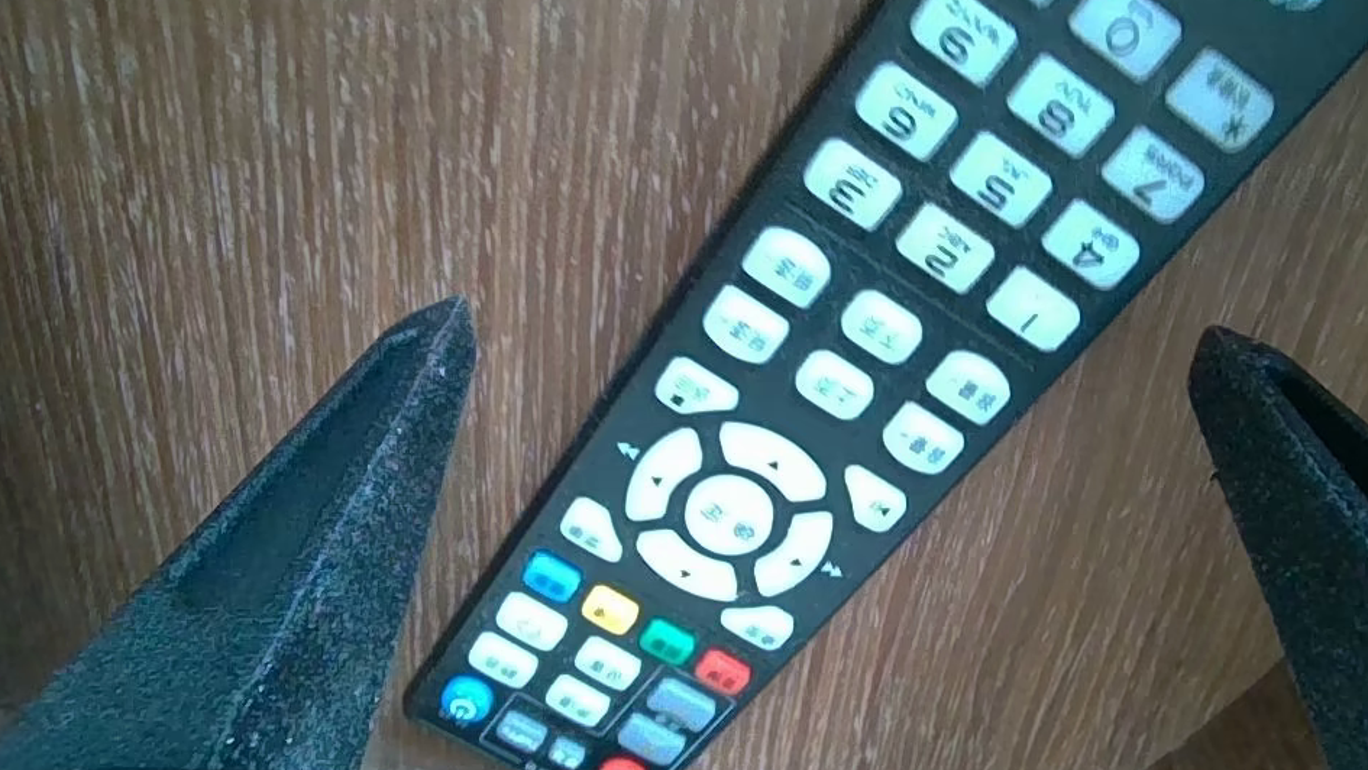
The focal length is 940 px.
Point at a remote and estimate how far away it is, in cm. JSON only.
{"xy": [935, 272], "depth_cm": 11.7}
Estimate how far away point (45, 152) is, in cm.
14.2
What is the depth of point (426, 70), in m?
0.133
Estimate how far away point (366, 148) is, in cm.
13.8
